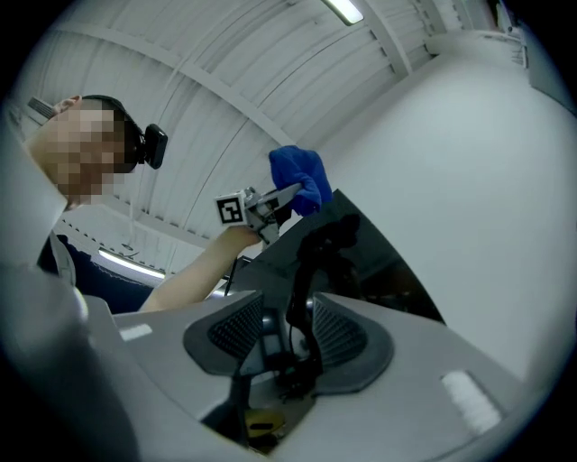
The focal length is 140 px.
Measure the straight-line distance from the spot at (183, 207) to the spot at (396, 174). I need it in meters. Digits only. 2.144
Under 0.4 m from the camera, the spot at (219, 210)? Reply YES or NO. YES
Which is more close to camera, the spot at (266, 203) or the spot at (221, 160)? spot at (266, 203)
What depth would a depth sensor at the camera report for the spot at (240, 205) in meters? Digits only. 0.258
